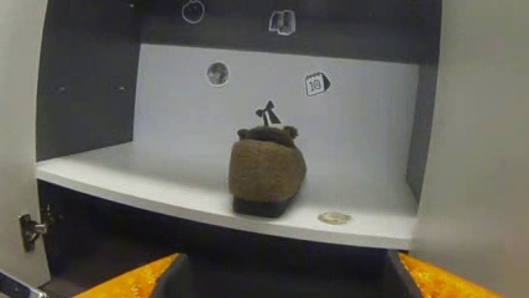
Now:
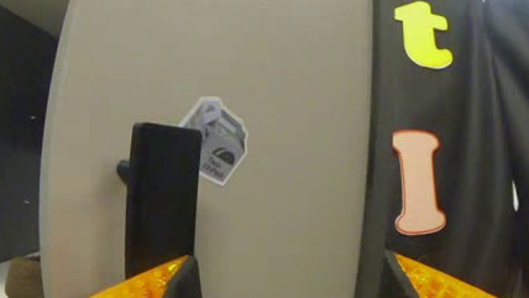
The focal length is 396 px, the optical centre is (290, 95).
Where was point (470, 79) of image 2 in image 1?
out of view
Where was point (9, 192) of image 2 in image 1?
[108, 79]
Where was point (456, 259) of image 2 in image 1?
out of view
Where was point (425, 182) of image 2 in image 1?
hidden
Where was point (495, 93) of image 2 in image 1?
out of view
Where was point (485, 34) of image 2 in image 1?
out of view
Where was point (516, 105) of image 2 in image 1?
out of view
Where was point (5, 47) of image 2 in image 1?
out of view
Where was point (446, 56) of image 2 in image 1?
out of view
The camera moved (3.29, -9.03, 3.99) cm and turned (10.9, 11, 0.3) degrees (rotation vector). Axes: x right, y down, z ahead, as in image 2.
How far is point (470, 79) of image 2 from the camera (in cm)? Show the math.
Match in image 1: out of view, so can't triangulate
Depth by eye ≈ 115.4 cm
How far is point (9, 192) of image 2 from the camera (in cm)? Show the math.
Match in image 1: (108, 79)
Lens distortion: too large to triangulate
Depth by eye ≈ 48.8 cm
